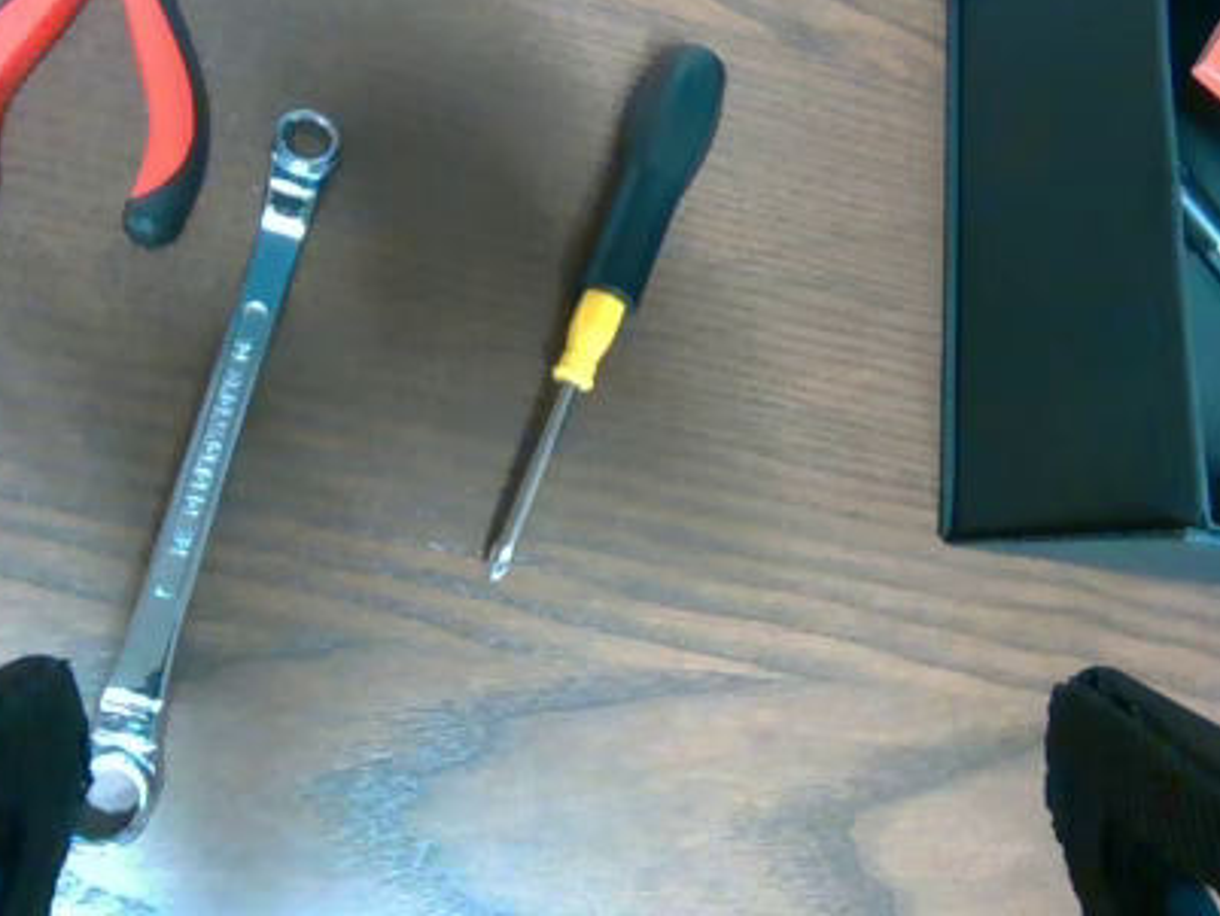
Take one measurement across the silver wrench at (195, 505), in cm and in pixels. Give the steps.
Real size ~ 16.8 cm
Endpoints: (102, 842), (306, 109)
Size in pixels = sqrt((306 - 102)**2 + (842 - 109)**2) = 761 px
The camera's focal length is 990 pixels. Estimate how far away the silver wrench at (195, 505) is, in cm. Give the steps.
Distance from the camera = focal length * real size / size in pixels = 990 * 16.8 / 761 = 21.9 cm
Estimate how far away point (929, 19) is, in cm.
31.2
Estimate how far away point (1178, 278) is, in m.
0.214
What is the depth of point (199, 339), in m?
0.228
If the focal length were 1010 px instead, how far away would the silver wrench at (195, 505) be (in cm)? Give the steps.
Distance from the camera = focal length * real size / size in pixels = 1010 * 16.8 / 761 = 22.3 cm
